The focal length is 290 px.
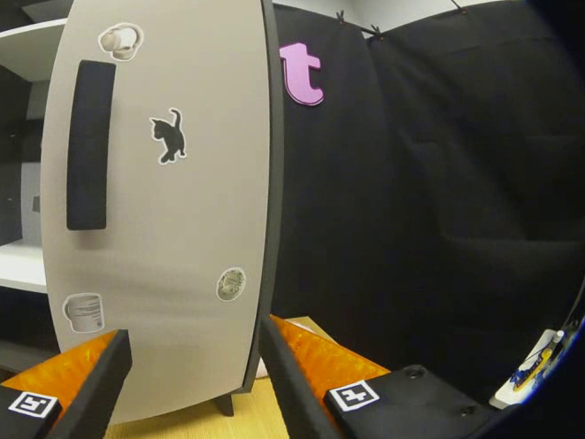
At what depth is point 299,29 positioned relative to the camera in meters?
0.930

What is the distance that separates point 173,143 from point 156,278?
166 mm

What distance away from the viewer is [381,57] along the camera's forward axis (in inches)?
43.03

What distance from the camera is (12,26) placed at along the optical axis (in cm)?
21.8

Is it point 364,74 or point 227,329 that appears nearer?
point 227,329

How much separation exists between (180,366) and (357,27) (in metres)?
1.542

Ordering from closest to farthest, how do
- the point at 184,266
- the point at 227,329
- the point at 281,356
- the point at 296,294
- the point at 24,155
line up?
the point at 281,356 → the point at 184,266 → the point at 227,329 → the point at 24,155 → the point at 296,294

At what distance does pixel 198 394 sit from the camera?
1.123 ft

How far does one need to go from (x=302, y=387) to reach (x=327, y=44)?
1274mm

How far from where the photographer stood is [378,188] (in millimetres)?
1108

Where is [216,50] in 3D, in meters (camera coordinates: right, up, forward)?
(-0.076, 0.245, 0.292)

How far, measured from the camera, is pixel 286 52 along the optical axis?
2.974 ft

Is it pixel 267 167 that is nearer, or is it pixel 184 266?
pixel 184 266

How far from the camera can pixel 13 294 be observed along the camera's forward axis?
0.391 metres

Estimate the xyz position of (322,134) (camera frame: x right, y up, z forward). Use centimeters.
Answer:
(12.7, 34.3, 99.2)

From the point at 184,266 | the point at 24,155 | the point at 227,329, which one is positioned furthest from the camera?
the point at 24,155

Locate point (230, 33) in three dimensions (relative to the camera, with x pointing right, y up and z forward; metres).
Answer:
(-0.058, 0.290, 0.306)

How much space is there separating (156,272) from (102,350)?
0.178 m

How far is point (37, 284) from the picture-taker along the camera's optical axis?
0.250m

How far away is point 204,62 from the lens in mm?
282

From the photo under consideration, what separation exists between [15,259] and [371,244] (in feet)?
3.729

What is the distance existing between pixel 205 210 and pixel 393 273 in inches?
39.28

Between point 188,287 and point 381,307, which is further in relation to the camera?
point 381,307
